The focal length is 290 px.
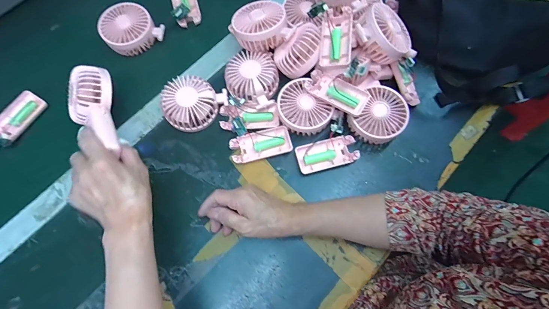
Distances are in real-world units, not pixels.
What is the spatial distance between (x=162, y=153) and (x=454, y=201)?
42.4 centimetres

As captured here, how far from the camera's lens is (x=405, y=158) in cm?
45.7

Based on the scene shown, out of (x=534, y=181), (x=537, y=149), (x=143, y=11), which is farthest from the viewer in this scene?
(x=537, y=149)

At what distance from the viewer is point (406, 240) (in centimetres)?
36.5

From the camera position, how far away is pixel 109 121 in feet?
1.26

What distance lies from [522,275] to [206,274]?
1.154 feet

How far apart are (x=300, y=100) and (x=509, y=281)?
318 mm

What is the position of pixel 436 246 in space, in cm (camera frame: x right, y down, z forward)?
(20.6, 11.7, 36.7)

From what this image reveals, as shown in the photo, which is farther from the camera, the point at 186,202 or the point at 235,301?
the point at 186,202

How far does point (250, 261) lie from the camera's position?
41.0 centimetres

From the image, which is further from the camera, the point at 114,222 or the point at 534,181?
the point at 534,181

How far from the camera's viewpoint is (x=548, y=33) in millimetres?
463

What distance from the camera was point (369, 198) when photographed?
0.39m

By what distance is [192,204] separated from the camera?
438 mm

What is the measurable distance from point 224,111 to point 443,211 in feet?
1.13

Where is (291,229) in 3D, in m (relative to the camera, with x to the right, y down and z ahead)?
(0.022, 0.098, 0.376)

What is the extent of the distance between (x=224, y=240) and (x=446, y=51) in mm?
471

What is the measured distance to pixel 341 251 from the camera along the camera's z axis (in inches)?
16.18

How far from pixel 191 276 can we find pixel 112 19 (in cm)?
44.5

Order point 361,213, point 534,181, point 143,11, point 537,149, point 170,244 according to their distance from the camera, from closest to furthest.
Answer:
1. point 361,213
2. point 170,244
3. point 143,11
4. point 534,181
5. point 537,149

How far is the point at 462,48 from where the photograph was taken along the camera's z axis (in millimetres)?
475

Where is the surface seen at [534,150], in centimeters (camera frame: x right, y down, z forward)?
(114.0, -1.9, 126.1)
